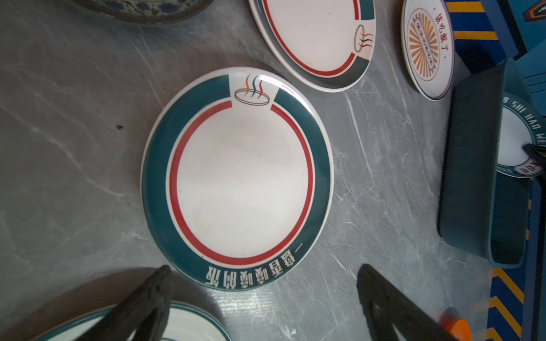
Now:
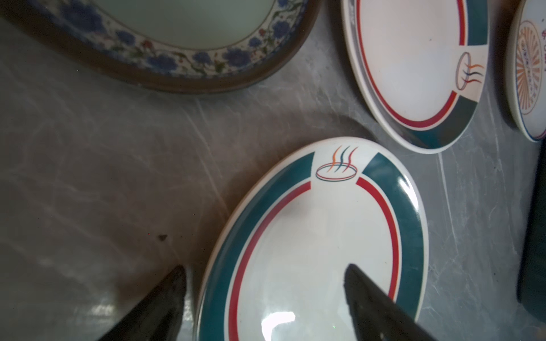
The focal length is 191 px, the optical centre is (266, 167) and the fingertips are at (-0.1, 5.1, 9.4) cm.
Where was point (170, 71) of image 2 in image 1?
[119, 10]
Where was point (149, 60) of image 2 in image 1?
[104, 2]
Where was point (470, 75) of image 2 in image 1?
[364, 41]
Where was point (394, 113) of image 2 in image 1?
[300, 63]
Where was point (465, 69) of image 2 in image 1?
[360, 37]
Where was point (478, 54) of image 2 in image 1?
[369, 26]
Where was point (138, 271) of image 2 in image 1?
[102, 148]
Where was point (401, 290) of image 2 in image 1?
[315, 196]
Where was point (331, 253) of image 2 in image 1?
[255, 160]
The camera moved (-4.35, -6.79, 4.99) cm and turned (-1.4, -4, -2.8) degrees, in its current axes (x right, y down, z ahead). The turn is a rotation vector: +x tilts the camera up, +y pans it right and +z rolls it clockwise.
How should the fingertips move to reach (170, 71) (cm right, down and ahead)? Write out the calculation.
Same point in image 1: (119, 10)
Lens distortion: small, but non-square pixels can throw off triangulation
Depth by eye ≈ 8.3 cm
Right of the camera ≈ -4.1 cm
Down from the camera ≈ -3.9 cm
From the fingertips = (right, down, depth) − fingertips = (-4.1, -3.9, 8.3) − (-0.1, 5.1, 9.4) = (-4.0, -9.0, -1.1) cm
Would the fingertips close on that exact spot? no
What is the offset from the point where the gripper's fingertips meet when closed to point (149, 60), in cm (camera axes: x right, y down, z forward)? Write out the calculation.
Same point in image 1: (104, 2)
Lens distortion: small, but non-square pixels can throw off triangulation
Depth by eye ≈ 8.2 cm
Right of the camera ≈ -5.0 cm
Down from the camera ≈ -4.3 cm
From the fingertips = (right, down, depth) − fingertips = (-5.0, -4.3, 8.2) − (-0.1, 5.1, 9.4) = (-4.9, -9.4, -1.2) cm
Would the fingertips close on that exact spot? no
